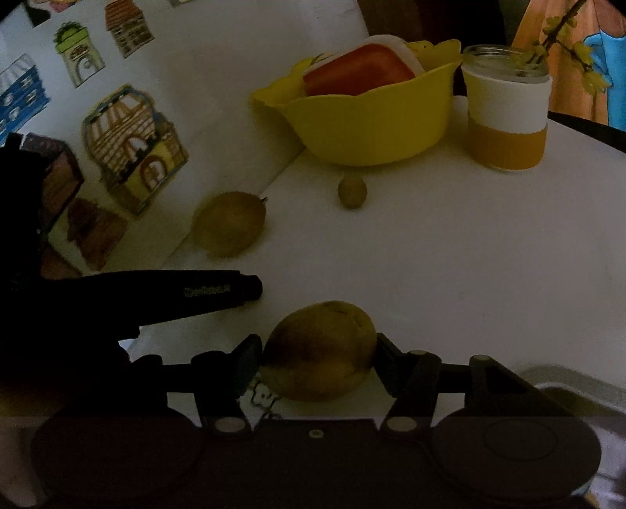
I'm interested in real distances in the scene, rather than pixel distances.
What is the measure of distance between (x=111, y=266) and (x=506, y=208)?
324 millimetres

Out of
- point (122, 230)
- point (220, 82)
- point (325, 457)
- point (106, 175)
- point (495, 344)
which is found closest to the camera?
point (325, 457)

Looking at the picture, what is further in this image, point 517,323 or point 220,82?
point 220,82

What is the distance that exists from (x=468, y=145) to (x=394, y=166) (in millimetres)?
87

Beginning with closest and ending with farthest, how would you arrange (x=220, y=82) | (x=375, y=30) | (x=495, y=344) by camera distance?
(x=495, y=344)
(x=220, y=82)
(x=375, y=30)

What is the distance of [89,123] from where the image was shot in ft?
0.498

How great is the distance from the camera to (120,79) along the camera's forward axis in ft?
0.524

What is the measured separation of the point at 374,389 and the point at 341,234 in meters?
0.129

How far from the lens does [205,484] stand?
37mm

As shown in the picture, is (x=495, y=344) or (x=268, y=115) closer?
(x=495, y=344)

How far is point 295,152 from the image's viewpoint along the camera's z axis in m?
0.345

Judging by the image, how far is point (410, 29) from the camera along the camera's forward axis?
0.858ft

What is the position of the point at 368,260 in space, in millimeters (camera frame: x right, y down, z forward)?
(39, -7, 213)

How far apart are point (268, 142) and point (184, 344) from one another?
0.233 m

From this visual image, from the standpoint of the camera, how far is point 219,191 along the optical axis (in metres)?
0.277

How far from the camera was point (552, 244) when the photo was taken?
16.2cm

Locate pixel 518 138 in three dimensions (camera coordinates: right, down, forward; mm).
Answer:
(169, -110, 184)

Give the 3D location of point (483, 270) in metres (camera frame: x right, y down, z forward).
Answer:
(0.112, 0.000, 0.174)

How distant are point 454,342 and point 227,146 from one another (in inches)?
10.48

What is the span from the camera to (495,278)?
167 millimetres

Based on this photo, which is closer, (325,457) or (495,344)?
(325,457)

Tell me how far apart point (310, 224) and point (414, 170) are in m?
0.113

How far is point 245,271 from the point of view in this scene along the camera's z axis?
249mm
